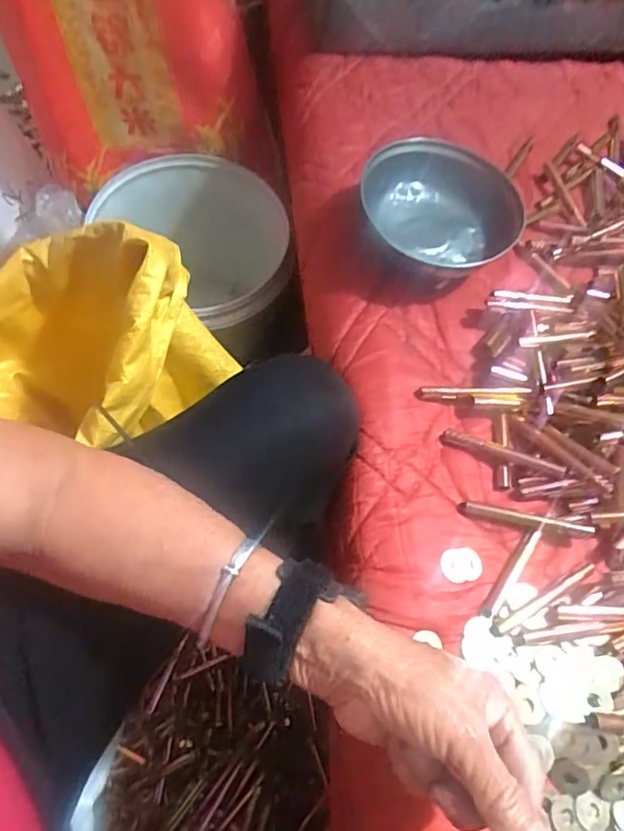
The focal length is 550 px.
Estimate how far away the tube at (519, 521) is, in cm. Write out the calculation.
Edge pixels: (457, 507), (595, 533)
True size ≈ 10.3 cm
Size in pixels = √((595 - 457)² + (533 - 507)²) = 140 px
Distance from the camera = focal length × true size / size in pixels = 550 × 10.3 / 140 = 40.5 cm
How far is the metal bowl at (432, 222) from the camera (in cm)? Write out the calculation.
Edge pixels: (362, 213), (525, 213)
True size ≈ 14.6 cm
Size in pixels = 525 - 362 = 163 px
Distance from the camera = focal length × true size / size in pixels = 550 × 14.6 / 163 = 49.3 cm
